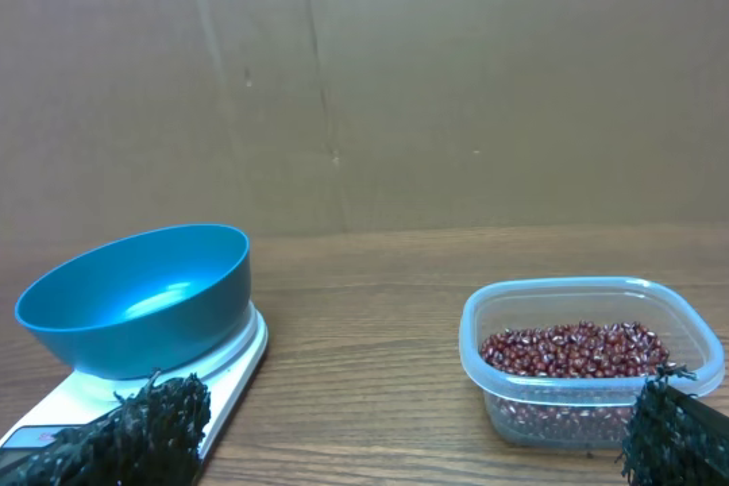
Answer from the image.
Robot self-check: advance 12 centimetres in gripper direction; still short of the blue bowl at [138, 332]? Yep.
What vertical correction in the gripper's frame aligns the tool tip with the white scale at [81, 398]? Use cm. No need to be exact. down by 18
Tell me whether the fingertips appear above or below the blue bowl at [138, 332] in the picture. Below.
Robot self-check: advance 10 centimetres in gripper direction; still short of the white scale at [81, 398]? Yep.
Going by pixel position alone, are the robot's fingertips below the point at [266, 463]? Nope.
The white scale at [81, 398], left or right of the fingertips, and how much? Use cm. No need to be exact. left by 27
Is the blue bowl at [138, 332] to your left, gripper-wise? Yep.
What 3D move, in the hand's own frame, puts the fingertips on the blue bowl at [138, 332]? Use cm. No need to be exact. left by 20, down by 11 and forward by 17
